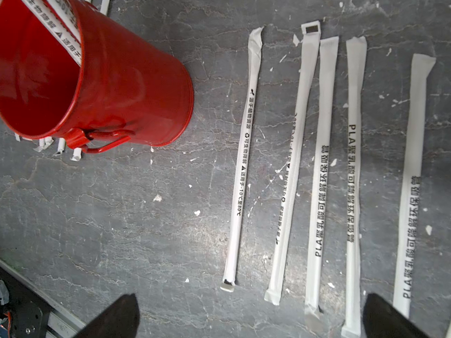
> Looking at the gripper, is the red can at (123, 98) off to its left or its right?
Left.
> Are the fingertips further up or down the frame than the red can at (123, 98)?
Down.
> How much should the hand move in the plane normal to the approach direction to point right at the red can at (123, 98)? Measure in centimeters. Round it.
Left by 9cm, up by 6cm.
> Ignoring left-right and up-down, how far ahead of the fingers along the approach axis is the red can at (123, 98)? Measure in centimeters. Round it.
11cm.
